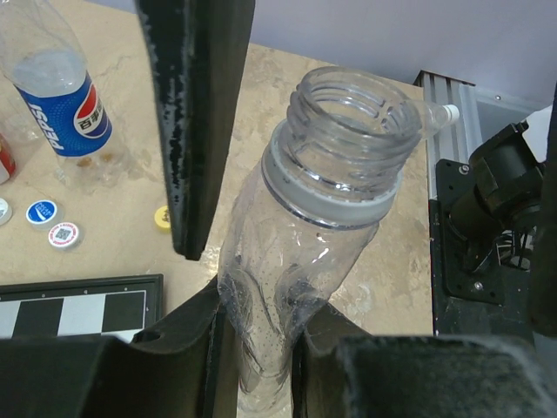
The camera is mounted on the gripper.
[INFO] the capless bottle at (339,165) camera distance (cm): 6.9
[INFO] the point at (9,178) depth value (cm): 37.5
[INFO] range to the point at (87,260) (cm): 34.8
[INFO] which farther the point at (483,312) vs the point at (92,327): point at (483,312)
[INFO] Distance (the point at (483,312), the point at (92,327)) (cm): 40.5
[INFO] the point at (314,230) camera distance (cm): 7.5
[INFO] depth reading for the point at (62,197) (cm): 37.8
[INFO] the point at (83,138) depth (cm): 31.8
